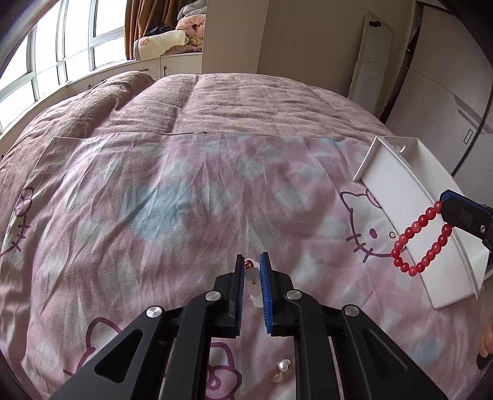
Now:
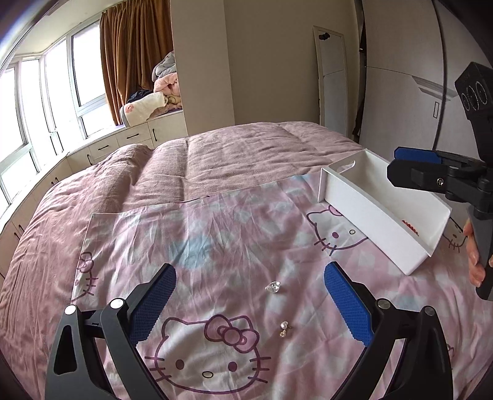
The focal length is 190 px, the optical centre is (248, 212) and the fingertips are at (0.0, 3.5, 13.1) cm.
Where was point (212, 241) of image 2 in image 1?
[194, 197]
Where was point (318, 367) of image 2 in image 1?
out of view
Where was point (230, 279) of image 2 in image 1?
[210, 273]
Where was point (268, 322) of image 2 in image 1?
[260, 358]
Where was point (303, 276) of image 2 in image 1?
[325, 287]
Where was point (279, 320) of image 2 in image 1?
[278, 356]
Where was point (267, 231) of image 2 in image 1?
[284, 202]
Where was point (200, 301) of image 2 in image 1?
[150, 302]
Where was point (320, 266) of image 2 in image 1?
[350, 276]
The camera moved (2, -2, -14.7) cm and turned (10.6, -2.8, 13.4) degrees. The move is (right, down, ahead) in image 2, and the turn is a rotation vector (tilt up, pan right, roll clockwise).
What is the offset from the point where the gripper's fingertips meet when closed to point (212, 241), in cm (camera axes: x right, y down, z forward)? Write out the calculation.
In image 1: (194, 197)
Lens distortion: small
With the camera's turn undone = (194, 197) rotated by (-10.6, 2.8, -13.4) degrees = (206, 244)
Shift in x = 206 - 212 = -6 px, too small to triangulate
Estimated depth ≈ 36.3 cm
Right of the camera ≈ -7.0 cm
Down from the camera ≈ 5.7 cm
From the fingertips = (right, down, depth) - fingertips = (-7.0, 5.7, 36.3) - (0.0, 3.5, 13.1) = (-7.0, 2.2, 23.2) cm
Between the fingers? no
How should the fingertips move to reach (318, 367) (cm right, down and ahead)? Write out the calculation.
In image 1: out of view, so can't triangulate
Estimated depth ≈ 19.2 cm
Right of the camera ≈ 10.2 cm
Down from the camera ≈ 22.6 cm
From the fingertips = (right, down, depth) - fingertips = (10.2, 22.6, 19.2) - (0.0, 3.5, 13.1) = (10.2, 19.1, 6.1) cm
Between the fingers? no
